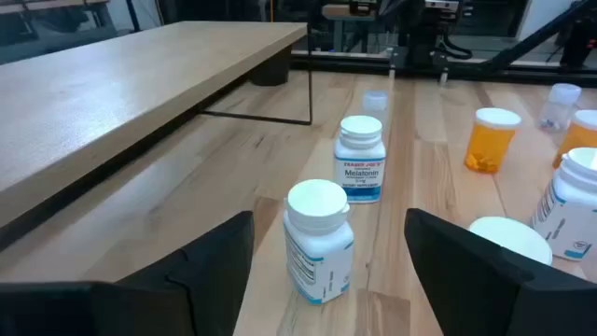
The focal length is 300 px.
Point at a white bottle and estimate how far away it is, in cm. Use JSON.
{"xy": [320, 236], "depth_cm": 19.3}
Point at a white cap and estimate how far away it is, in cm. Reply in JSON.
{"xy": [496, 118], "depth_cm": 32.9}
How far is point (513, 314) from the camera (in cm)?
5.8
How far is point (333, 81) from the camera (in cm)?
65.6
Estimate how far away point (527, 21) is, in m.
3.125
